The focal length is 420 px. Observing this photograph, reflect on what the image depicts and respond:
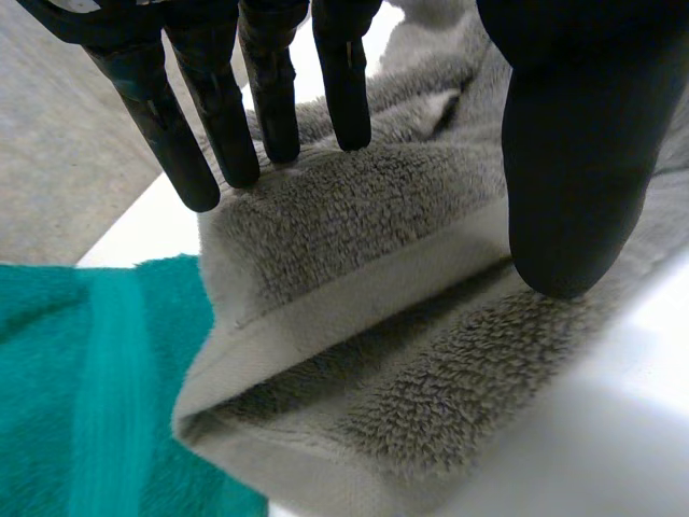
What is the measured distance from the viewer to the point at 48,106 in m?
0.544

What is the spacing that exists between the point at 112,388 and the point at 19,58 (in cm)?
51.7

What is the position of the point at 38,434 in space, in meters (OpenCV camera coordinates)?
(-0.154, 0.086, 0.209)

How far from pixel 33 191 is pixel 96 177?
76mm

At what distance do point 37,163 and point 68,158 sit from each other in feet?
0.117

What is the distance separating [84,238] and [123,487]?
1.637ft

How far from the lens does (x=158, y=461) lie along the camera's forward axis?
196 mm

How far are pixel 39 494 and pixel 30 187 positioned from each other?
1.600 feet

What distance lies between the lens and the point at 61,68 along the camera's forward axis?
0.546 meters

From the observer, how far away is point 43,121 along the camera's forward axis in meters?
0.542

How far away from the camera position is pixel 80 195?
1.899ft

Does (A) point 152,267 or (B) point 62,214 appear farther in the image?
(B) point 62,214

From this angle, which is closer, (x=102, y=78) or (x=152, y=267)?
(x=152, y=267)

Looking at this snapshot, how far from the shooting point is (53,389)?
0.227 metres

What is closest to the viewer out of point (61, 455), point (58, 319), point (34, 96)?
point (61, 455)

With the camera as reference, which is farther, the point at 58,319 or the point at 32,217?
the point at 32,217

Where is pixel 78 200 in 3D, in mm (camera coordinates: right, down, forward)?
(-369, -85, 579)

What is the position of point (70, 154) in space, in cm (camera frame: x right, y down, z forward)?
(-37.1, -14.5, 56.5)

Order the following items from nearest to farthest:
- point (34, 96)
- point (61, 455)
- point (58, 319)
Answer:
1. point (61, 455)
2. point (58, 319)
3. point (34, 96)

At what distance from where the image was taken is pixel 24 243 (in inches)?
21.59

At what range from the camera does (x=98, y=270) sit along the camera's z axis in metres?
0.282

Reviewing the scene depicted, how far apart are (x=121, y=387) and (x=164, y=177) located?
45.8 centimetres

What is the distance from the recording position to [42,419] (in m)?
0.215
